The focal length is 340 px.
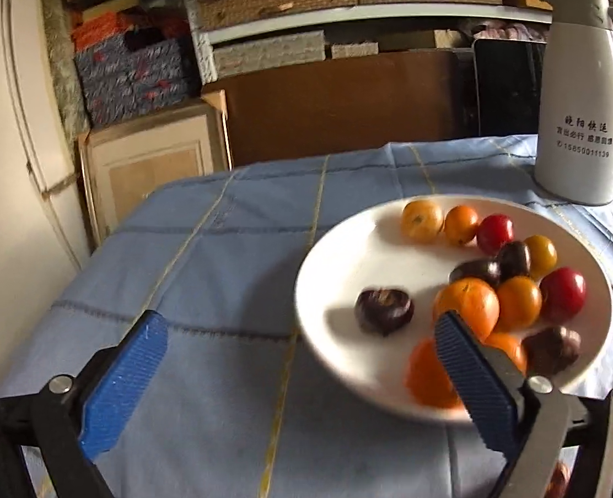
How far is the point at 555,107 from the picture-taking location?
0.319 meters

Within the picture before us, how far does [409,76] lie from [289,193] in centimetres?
79.7

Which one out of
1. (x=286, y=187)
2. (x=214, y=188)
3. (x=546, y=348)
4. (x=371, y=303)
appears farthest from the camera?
(x=214, y=188)

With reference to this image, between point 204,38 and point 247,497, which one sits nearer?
point 247,497

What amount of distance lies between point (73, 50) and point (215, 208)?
1.300 m

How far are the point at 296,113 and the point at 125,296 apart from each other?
3.028 feet

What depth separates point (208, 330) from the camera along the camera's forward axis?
0.914 ft

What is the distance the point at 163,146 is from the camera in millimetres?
1095

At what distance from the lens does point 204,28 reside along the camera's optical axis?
3.102 feet

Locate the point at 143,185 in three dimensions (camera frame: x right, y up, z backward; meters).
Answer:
(-0.607, 0.229, -1.146)

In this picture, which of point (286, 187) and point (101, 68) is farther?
point (101, 68)

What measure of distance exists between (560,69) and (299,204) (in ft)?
1.318

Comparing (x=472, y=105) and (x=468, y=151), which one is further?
(x=472, y=105)

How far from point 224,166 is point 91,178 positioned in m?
0.586

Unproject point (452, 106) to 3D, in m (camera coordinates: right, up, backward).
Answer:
(0.507, 0.480, -1.017)

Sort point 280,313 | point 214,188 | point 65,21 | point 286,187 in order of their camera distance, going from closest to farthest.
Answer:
point 280,313
point 286,187
point 214,188
point 65,21

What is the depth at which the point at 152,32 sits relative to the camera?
112.2cm

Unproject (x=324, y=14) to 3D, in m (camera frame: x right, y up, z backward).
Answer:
(0.062, 0.757, -0.911)

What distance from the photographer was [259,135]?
1.116 m

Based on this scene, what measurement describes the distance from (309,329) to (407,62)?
1.060m

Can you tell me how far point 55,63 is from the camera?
0.940 metres

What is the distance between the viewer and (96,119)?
1.192 metres

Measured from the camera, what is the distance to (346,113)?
42.01 inches
